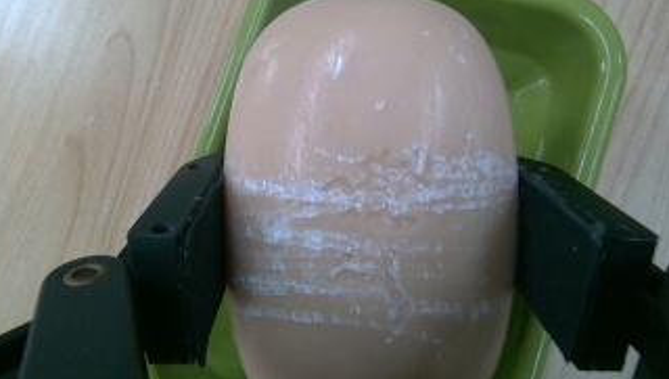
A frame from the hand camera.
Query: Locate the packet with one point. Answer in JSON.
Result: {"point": null}
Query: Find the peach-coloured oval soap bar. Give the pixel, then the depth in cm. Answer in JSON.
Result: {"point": [368, 202], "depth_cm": 7.1}
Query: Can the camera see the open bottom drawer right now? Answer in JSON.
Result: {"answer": false}
